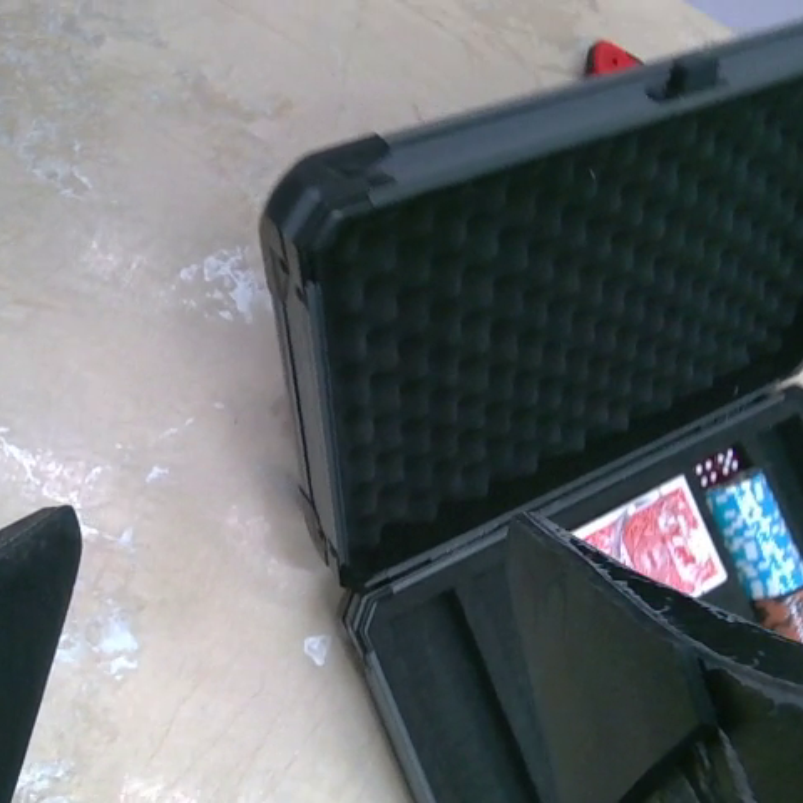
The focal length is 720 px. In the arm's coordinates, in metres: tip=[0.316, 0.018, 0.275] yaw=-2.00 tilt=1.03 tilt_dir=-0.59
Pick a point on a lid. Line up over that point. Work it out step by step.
Lid: pixel (571, 255)
Spot straight below the gripper: (189, 525)
Gap right in the picture ≈ 0.151 m
Gap up in the picture ≈ 0.119 m
Picture right, in the arm's axes = (cos(yaw), sin(yaw)) = (cos(-2.00), sin(-2.00)) = (-0.416, -0.909)
Picture up, in the arm's axes = (-sin(yaw), cos(yaw)) = (0.909, -0.416)
Move = gap right · picture right + gap up · picture up = 0.151 · (-0.416, -0.909) + 0.119 · (0.909, -0.416) = (0.045, -0.187) m
Goal = tip + move = (0.316, 0.018) + (0.045, -0.187) = (0.361, -0.169) m
Length of the move = √(0.045² + (-0.187)²) = 0.192 m
Lined up before the move (within 0.02 m)? 0.192 ≥ 0.02, so no
